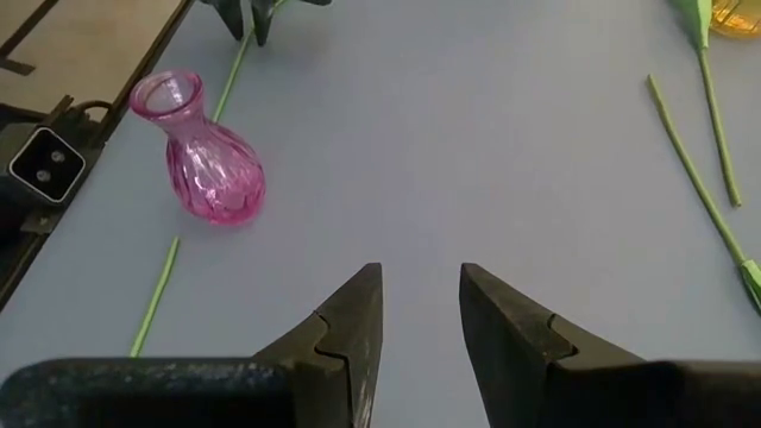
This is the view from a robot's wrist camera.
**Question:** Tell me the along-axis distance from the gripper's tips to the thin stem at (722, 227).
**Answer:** 167 mm

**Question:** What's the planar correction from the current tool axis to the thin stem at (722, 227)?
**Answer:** right: 239 mm / down: 51 mm

